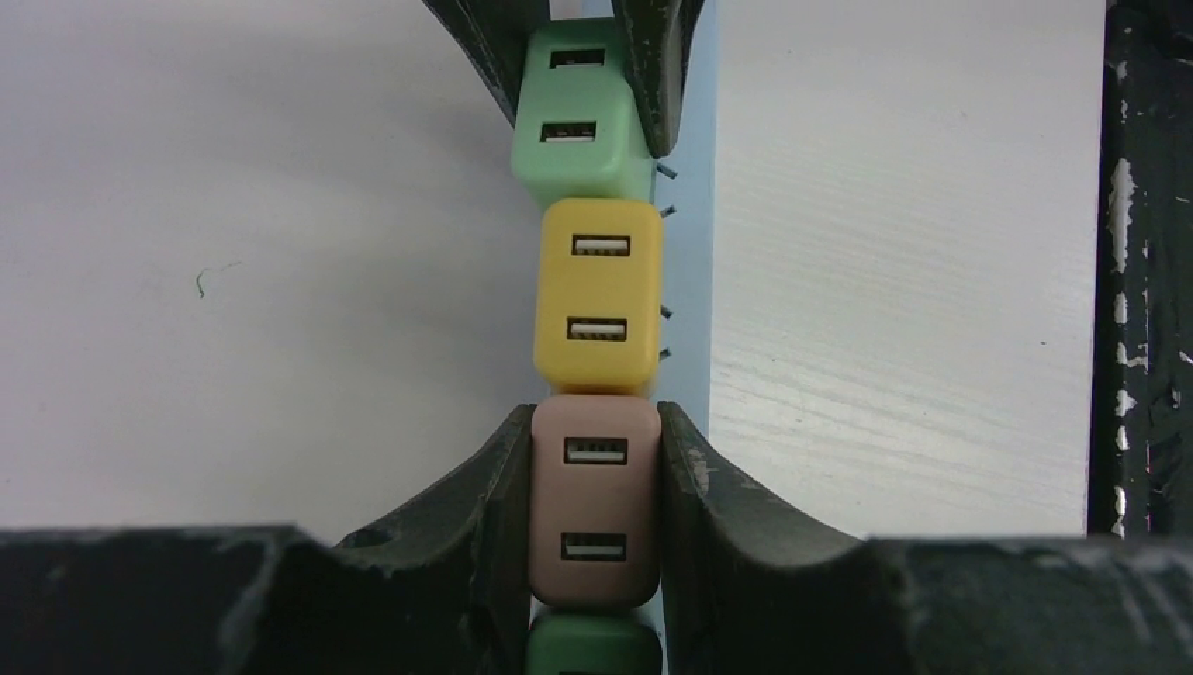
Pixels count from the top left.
Estimate the physical length of the yellow plug from the picture. A rough figure will do.
4 cm
Please check if the yellow plug's width goes beyond 4 cm.
no
i need the depth for the yellow plug
A rough figure will do.
12 cm
